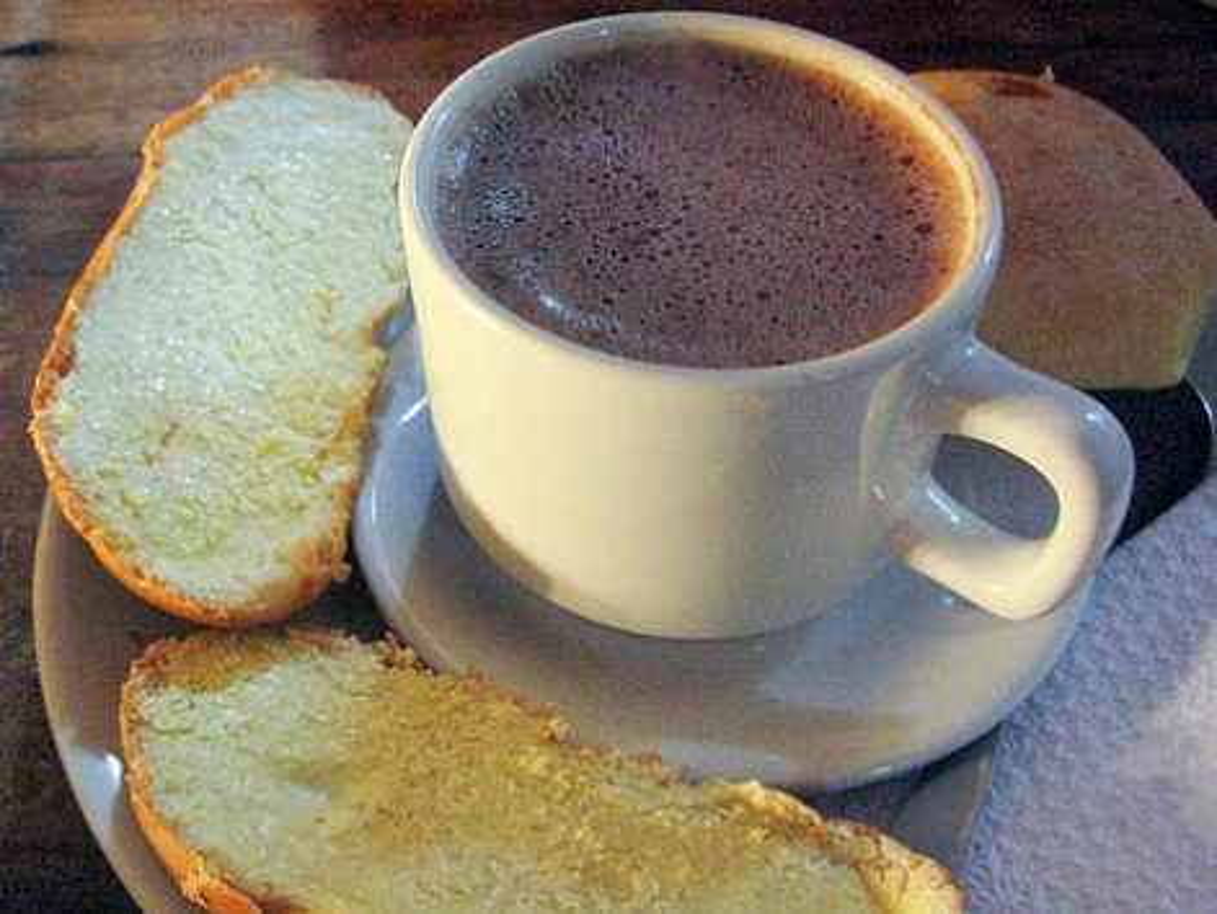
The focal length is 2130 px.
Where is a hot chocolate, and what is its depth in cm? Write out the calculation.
Position in the image: (704, 205)
Edges: (440, 189), (967, 231)
Size in the image = sqrt((967 - 440)**2 + (231 - 189)**2) = 529 px
Real size ~ 8.6 cm
Distance from the camera = focal length * real size / size in the image = 2130 * 8.6 / 529 = 34.6 cm
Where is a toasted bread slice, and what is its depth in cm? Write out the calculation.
Position in the image: (233, 349)
Edges: (166, 608), (301, 81)
Size in the image = sqrt((301 - 166)**2 + (608 - 81)**2) = 544 px
Real size ~ 9.8 cm
Distance from the camera = focal length * real size / size in the image = 2130 * 9.8 / 544 = 38.4 cm
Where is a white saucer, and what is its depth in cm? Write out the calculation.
Position in the image: (706, 690)
Edges: (360, 561), (1021, 695)
Size in the image = sqrt((1021 - 360)**2 + (695 - 561)**2) = 674 px
Real size ~ 11.2 cm
Distance from the camera = focal length * real size / size in the image = 2130 * 11.2 / 674 = 35.4 cm
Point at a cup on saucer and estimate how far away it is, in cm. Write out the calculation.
Position in the image: (727, 329)
Edges: (427, 112), (1078, 587)
Size in the image = sqrt((1078 - 427)**2 + (587 - 112)**2) = 806 px
Real size ~ 12.9 cm
Distance from the camera = focal length * real size / size in the image = 2130 * 12.9 / 806 = 34.1 cm
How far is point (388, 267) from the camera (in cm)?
40.4
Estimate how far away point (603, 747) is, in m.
0.341
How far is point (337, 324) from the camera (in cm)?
39.2
